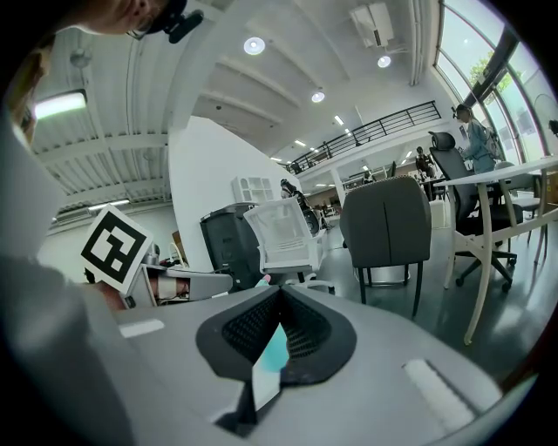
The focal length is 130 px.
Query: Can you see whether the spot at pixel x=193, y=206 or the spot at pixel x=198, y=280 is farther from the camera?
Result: the spot at pixel x=193, y=206
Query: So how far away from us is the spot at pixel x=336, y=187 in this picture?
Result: 4.87 meters
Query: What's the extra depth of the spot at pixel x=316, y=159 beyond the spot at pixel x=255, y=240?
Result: 4.21 meters
